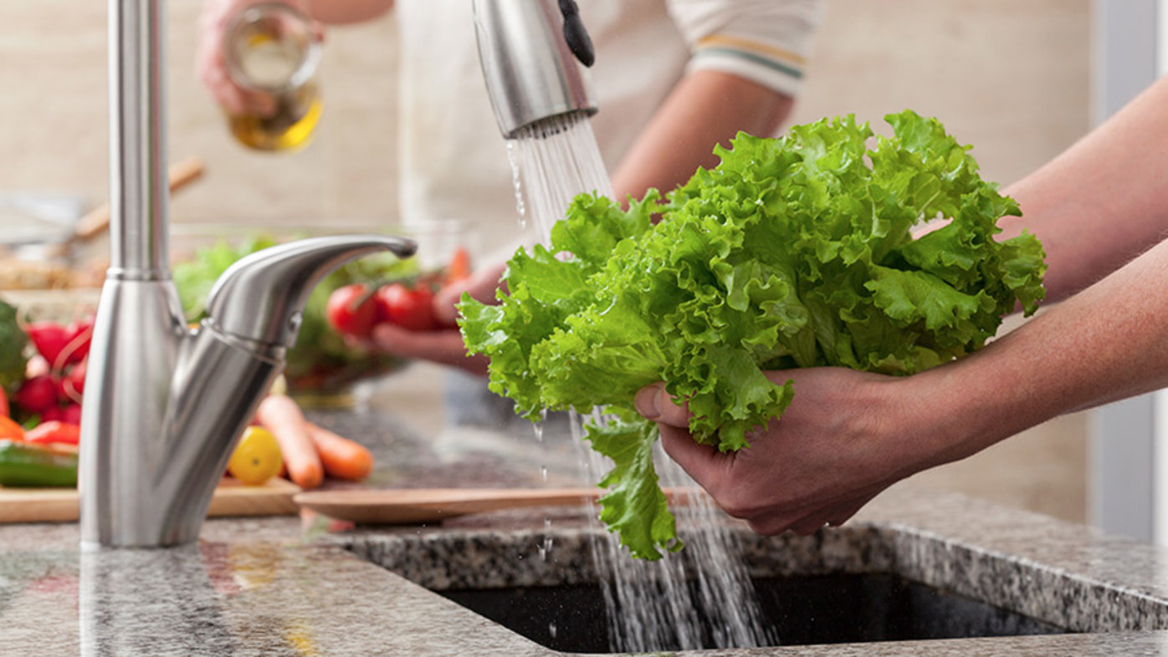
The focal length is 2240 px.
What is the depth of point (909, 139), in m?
1.050
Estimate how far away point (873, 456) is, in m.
1.022
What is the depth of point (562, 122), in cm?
111.9
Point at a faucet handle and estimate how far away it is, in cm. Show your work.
Location: (286, 283)
Edge pixels: (209, 321), (407, 239)
Apparent size = sqrt((407 - 209)^2 + (321 - 239)^2) = 214 px
Real size: about 12.1 cm
Depth = focal length * real size / apparent size = 2240 * 12.1 / 214 = 126.7 cm
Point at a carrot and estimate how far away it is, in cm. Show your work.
Location: (292, 439)
Edge pixels: (268, 394), (315, 486)
Apparent size = sqrt((315 - 268)^2 + (486 - 394)^2) = 103 px
Real size: about 7.2 cm
Depth = focal length * real size / apparent size = 2240 * 7.2 / 103 = 156.6 cm
